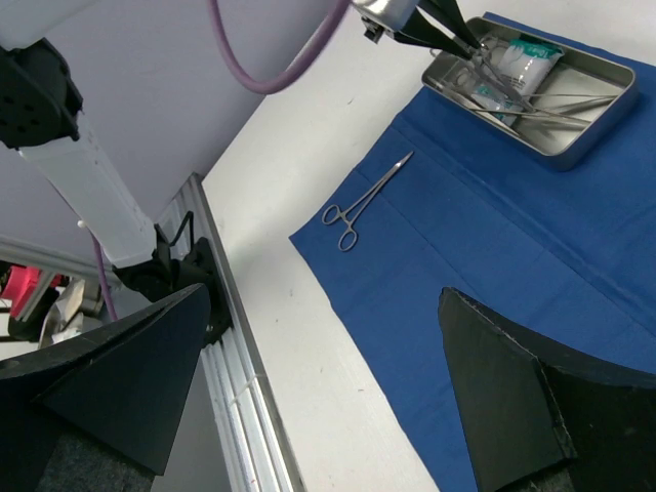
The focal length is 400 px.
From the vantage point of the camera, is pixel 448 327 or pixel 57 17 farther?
pixel 57 17

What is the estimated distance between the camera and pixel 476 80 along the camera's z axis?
1.403 feet

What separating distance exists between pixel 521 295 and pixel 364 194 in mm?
222

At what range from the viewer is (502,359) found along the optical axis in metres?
0.091

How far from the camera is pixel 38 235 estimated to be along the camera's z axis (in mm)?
778

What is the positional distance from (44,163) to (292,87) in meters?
0.414

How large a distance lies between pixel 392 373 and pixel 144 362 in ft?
1.043

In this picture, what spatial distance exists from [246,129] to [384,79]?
0.317 metres

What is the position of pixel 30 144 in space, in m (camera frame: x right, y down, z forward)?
(-0.282, -0.092, 0.367)

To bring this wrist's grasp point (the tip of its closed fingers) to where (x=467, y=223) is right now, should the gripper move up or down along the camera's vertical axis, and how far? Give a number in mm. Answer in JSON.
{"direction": "up", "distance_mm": 38}

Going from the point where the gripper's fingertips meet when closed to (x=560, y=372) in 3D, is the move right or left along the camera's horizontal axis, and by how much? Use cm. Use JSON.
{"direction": "right", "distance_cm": 4.5}

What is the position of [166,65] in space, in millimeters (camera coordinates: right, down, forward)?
(-292, -308, 688)

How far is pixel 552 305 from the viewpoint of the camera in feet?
1.030

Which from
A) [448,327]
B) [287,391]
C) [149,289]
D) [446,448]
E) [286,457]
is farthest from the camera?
[149,289]

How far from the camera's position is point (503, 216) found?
36.5cm

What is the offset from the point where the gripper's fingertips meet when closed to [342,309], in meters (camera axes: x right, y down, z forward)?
(0.013, 0.055, 0.305)

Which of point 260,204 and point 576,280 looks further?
point 260,204

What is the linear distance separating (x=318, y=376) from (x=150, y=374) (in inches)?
14.27

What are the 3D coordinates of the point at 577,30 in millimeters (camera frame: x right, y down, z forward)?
(230, -203, 379)

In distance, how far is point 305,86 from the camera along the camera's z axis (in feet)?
2.181

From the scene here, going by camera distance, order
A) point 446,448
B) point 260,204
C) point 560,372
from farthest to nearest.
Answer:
1. point 260,204
2. point 446,448
3. point 560,372

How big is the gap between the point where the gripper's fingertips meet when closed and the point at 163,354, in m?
0.058

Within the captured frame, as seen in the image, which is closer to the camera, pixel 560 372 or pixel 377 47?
pixel 560 372

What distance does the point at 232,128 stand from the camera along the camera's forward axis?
2.645 feet

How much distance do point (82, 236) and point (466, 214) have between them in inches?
30.48

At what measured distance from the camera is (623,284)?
28.8 cm

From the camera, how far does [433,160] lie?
17.26 inches
